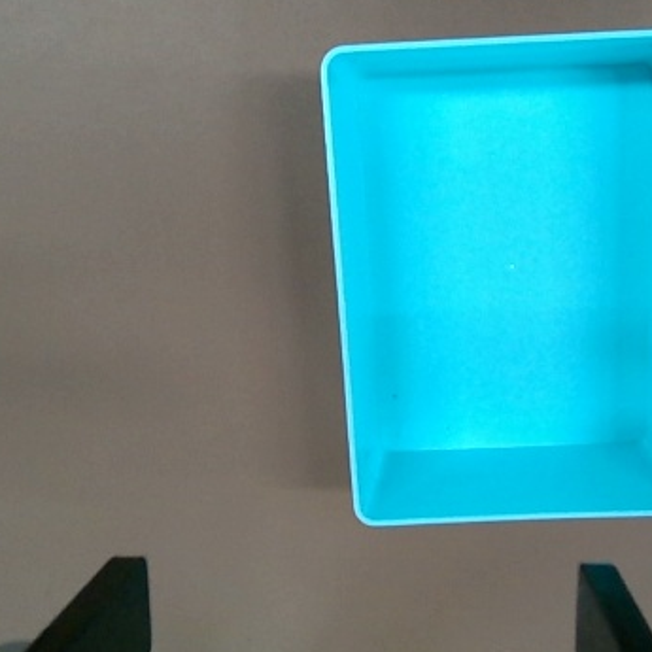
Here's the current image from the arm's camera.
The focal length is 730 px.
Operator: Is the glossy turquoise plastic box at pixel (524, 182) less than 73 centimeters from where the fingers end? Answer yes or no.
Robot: yes
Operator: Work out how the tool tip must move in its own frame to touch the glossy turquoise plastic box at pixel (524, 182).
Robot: right: 9.5 centimeters, then up: 11.0 centimeters, then forward: 40.6 centimeters
